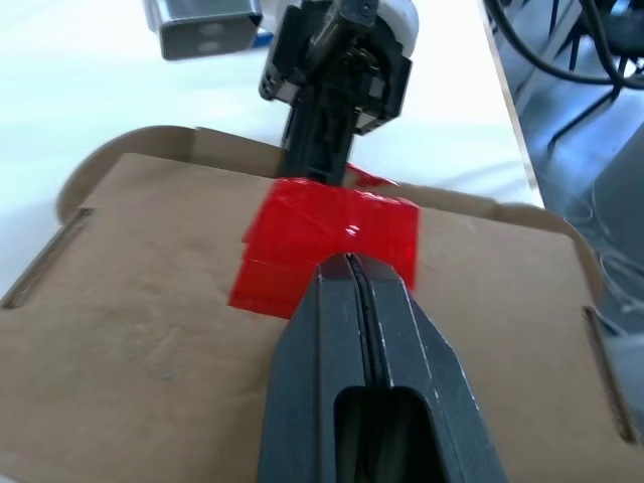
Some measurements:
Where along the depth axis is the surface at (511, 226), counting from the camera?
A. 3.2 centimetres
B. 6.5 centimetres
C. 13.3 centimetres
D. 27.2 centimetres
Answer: C
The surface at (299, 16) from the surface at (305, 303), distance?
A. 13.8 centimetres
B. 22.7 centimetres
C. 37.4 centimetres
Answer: A
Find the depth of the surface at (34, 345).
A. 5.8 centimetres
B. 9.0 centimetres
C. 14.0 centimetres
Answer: B
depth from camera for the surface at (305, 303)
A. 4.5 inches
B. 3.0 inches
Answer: B
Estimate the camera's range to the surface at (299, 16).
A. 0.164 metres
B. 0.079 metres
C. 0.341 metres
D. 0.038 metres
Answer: A
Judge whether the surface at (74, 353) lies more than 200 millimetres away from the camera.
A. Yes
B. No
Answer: B
